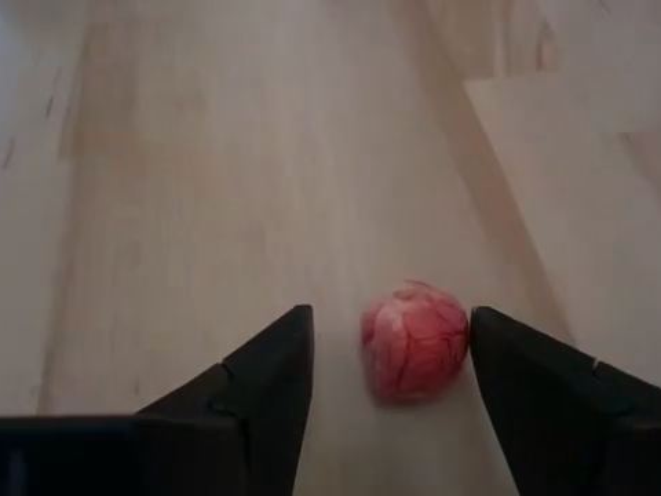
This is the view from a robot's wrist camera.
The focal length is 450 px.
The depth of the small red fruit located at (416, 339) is 0.100 m.
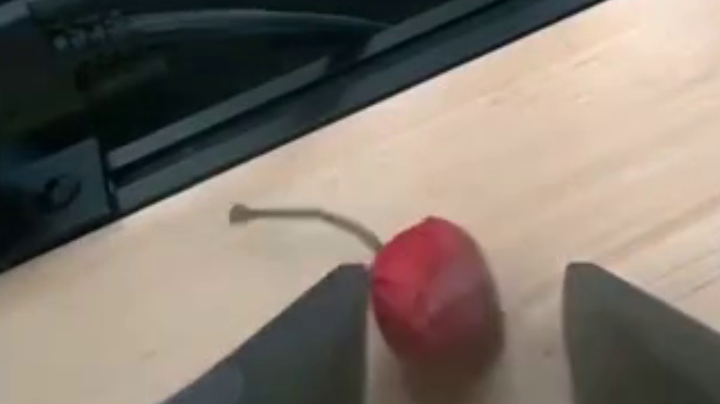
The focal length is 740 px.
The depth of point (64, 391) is 0.129 m.
